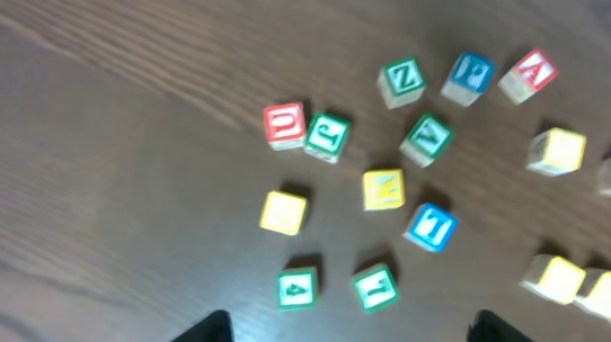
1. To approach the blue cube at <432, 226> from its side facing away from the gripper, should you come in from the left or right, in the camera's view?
right
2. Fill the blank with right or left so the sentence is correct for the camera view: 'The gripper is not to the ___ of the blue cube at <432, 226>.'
right
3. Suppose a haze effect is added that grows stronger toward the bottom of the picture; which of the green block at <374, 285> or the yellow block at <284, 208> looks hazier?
the green block
